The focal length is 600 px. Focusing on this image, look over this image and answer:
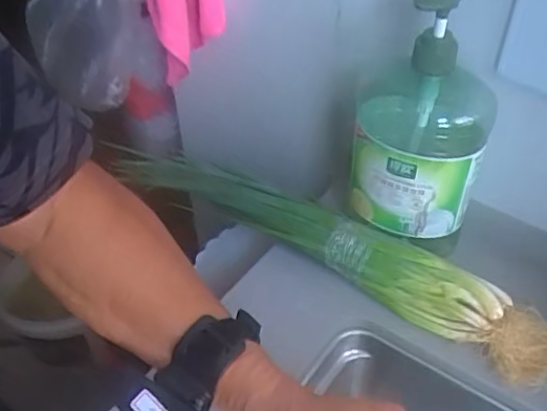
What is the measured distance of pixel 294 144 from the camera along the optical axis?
0.818 meters

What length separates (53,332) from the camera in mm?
1498

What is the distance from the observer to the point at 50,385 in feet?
4.855

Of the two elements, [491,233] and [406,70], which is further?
[491,233]

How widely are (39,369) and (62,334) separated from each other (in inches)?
3.95

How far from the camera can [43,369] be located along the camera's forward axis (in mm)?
1499

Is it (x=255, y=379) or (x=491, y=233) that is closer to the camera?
(x=255, y=379)

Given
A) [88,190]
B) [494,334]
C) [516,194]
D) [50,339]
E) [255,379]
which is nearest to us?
[255,379]

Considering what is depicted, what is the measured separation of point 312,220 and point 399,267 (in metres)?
0.101

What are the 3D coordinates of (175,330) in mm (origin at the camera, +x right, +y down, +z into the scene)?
(-65, 84, 407)

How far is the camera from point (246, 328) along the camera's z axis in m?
0.405

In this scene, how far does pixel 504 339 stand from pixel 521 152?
21.8cm

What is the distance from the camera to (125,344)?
1.389 ft

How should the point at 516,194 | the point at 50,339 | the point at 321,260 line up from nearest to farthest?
the point at 321,260 → the point at 516,194 → the point at 50,339

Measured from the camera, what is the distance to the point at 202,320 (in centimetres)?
40.1

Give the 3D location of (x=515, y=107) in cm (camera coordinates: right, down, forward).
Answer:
(23.5, -9.6, 57.4)

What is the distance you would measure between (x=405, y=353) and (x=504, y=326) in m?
0.098

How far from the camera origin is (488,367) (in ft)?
1.704

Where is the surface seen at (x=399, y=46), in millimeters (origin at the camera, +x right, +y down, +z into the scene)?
(135, -169, 646)

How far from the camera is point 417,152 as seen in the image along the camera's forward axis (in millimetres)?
520

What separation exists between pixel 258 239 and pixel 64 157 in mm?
399

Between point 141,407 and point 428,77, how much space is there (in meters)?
0.340

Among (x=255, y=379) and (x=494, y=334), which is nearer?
(x=255, y=379)
